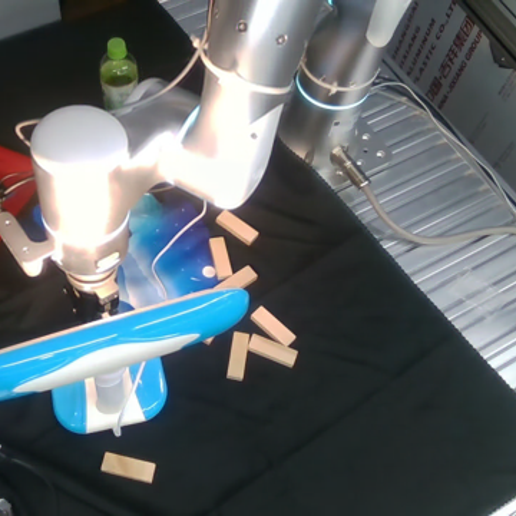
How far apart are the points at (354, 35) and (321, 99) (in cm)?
14.0
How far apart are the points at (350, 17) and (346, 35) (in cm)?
3.2
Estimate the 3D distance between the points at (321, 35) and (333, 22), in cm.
3.5
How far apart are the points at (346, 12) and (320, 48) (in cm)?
8.6
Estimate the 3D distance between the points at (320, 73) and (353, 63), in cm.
5.7
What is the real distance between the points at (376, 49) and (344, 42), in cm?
5.1
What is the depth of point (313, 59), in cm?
103.6
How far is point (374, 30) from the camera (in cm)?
93.6
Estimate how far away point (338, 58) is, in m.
0.999
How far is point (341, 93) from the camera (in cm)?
105.8
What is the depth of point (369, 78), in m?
1.046
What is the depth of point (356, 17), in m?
0.929
